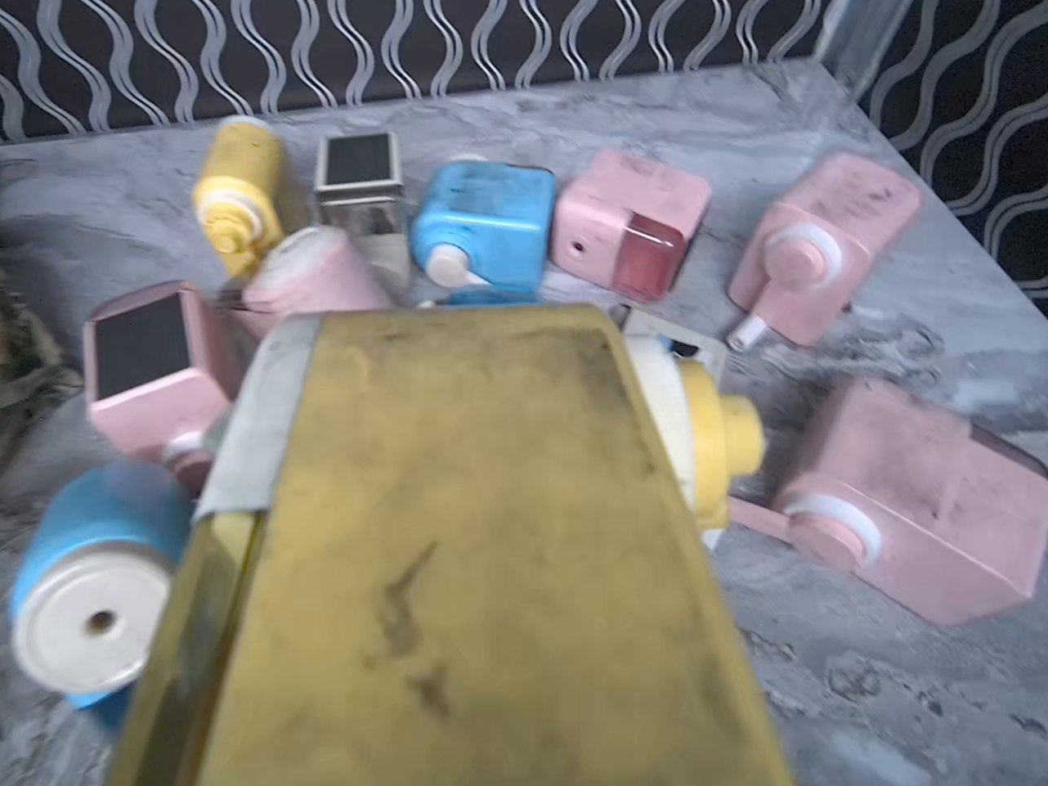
What width must the gripper clear to close on the pink sharpener at 626,217?
Answer:
About 78 mm.
Depth-wise, which is further back, the blue pencil sharpener at 479,231 or the yellow sharpener at 446,646?
Answer:
The blue pencil sharpener.
